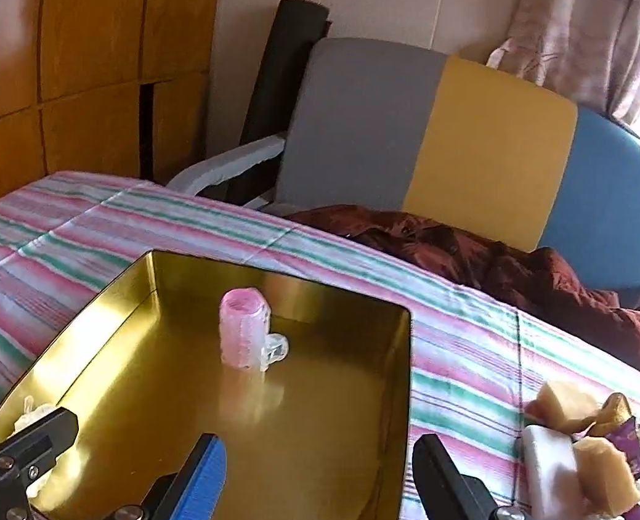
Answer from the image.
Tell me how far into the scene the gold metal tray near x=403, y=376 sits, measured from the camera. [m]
0.290 meters
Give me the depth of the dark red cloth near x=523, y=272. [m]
0.757 meters
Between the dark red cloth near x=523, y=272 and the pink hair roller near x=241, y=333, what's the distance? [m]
0.688 meters
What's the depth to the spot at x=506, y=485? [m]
0.250 meters
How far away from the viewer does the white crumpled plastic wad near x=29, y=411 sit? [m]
0.213 meters
